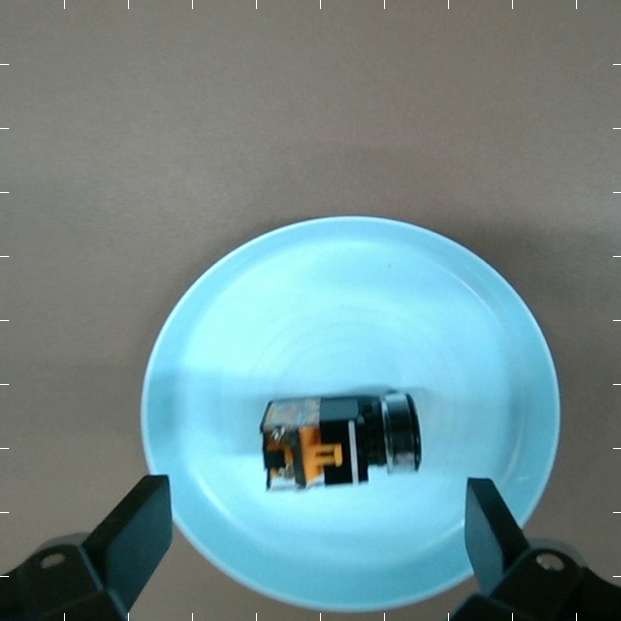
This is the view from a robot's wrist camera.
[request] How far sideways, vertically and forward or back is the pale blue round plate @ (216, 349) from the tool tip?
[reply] 2.0 inches to the left, 1.6 inches up and 2.7 inches forward in the gripper frame.
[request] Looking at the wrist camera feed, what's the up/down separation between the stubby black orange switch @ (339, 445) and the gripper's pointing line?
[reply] It's 0.2 inches up.
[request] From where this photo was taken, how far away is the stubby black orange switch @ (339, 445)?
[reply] 8.2 inches or so.
